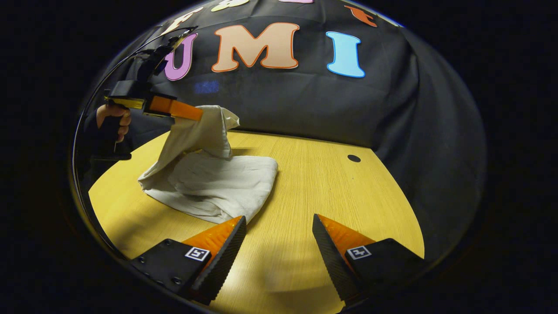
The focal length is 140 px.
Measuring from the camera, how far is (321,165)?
443mm

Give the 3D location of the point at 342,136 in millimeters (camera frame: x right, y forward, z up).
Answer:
(278, 568, 122)

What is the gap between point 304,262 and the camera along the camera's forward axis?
16.6 centimetres

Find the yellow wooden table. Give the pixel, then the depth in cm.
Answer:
[331, 196], 31.4 cm

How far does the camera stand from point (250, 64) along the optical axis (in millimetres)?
422

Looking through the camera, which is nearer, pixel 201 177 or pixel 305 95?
pixel 201 177

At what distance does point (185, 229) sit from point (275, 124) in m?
0.543

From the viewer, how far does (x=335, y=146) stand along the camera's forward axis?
58.3 centimetres

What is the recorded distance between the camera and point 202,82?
1.549 ft

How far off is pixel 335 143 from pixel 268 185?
455 millimetres

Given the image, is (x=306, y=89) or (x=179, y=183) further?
(x=306, y=89)

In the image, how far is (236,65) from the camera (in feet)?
1.401

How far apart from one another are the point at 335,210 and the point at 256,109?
0.511m

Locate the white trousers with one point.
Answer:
[226, 185]

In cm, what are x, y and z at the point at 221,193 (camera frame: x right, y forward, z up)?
(-11.3, 24.7, -7.2)

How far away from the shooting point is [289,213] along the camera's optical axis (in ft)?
0.866

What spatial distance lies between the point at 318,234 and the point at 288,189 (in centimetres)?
21.3

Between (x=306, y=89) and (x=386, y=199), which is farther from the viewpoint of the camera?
(x=306, y=89)

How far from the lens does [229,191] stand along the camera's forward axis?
0.843ft
